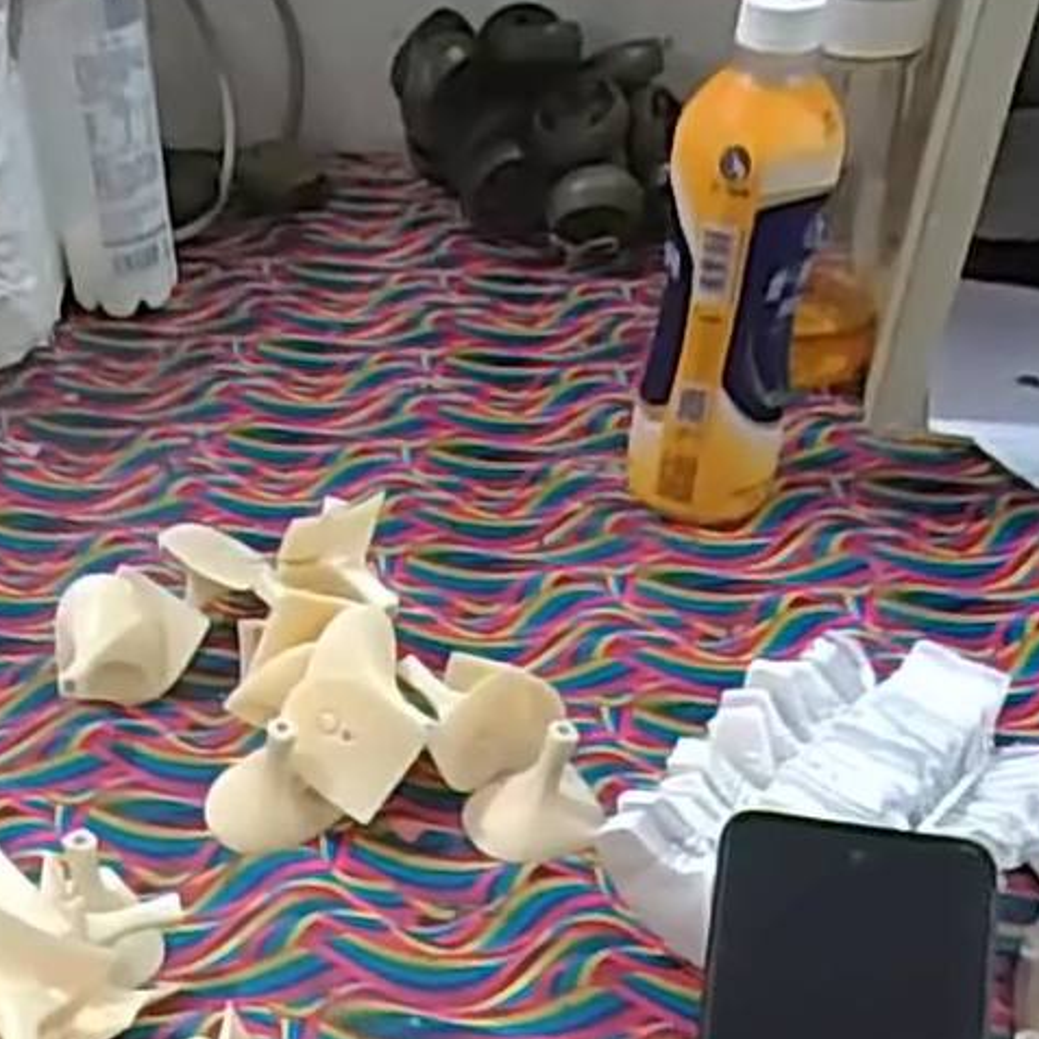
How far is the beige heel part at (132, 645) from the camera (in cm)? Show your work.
Endpoints: (54, 628), (208, 628)
True size ≈ 6.1 cm
Apparent size = 208 - 54 = 154 px
Focal length ≈ 1460 px
Depth = focal length · true size / apparent size = 1460 · 6.1 / 154 = 57.8 cm
